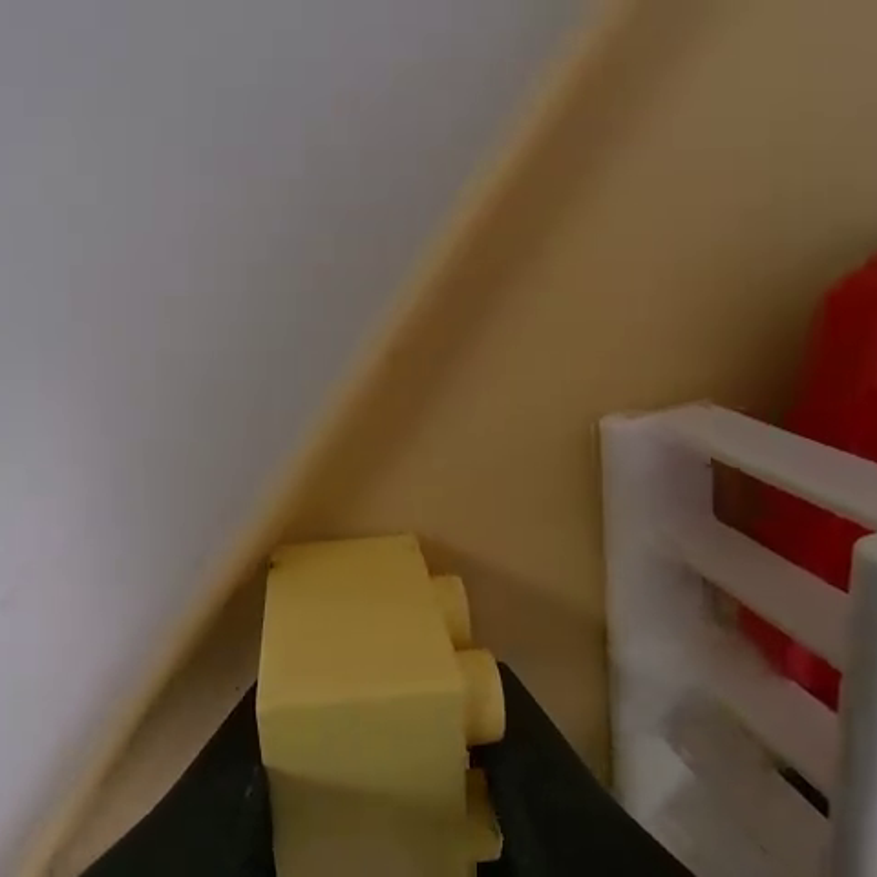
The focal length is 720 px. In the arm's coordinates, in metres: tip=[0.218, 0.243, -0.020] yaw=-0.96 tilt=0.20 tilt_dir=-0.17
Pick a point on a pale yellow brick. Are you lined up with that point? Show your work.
Pale yellow brick: at (360, 731)
Where the gripper would land: (379, 703)
Offset right in the picture: about -0.005 m
Offset up in the picture: about 0.017 m (as if seen from straight overhead; perspective puts the point's pixel below the landing spot)
Picture right, in the arm's axes = (cos(yaw), sin(yaw)) = (cos(-0.96), sin(-0.96)) = (0.574, -0.819)
Picture up, in the arm's axes = (-sin(yaw), cos(yaw)) = (0.819, 0.574)
Move = offset right * picture right + offset up * picture up = -0.005 * (0.574, -0.819) + 0.017 * (0.819, 0.574) = (0.011, 0.014) m
Target = tip + move = (0.218, 0.243) + (0.011, 0.014) = (0.229, 0.257) m
Length of the move = sqrt(0.011^2 + 0.014^2) = 0.018 m
Lined up (within 0.02 m)? 0.018 < 0.02, so yes
